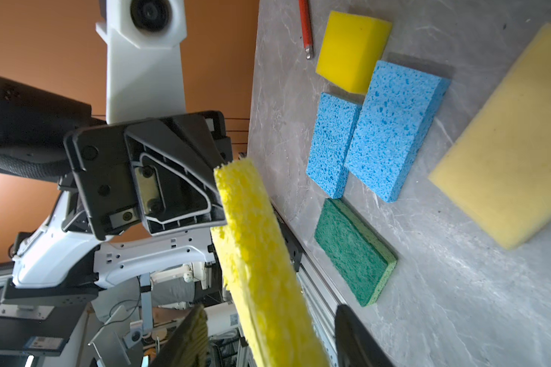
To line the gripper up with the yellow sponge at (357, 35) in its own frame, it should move 3.9 inches right and 3.6 inches up.
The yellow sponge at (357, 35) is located 11.0 inches from the end effector's fingertips.
